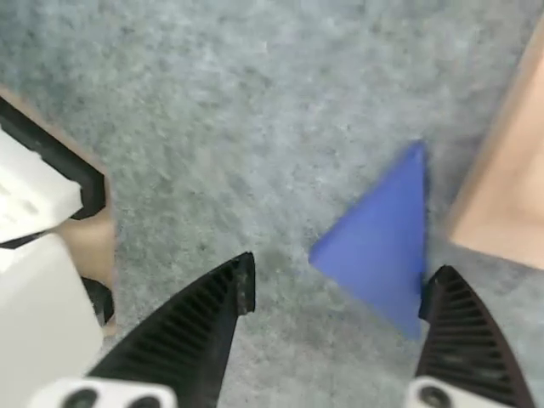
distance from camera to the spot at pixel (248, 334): 15 centimetres
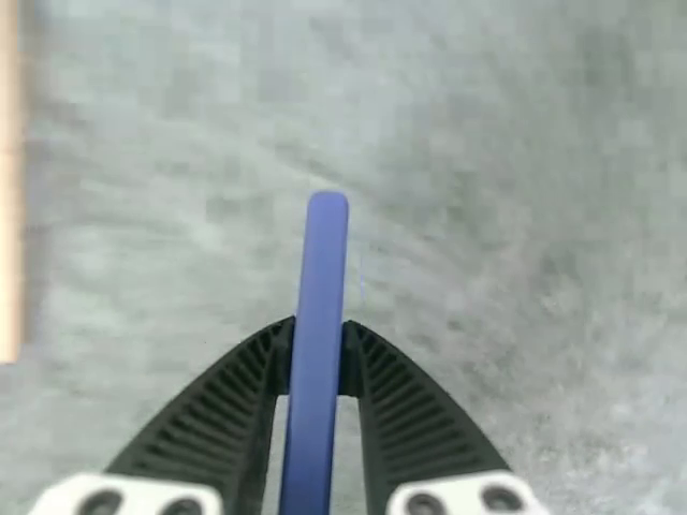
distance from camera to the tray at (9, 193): 15 centimetres
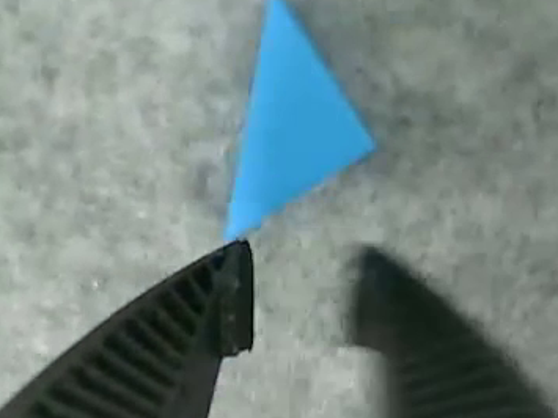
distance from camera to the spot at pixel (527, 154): 14 centimetres
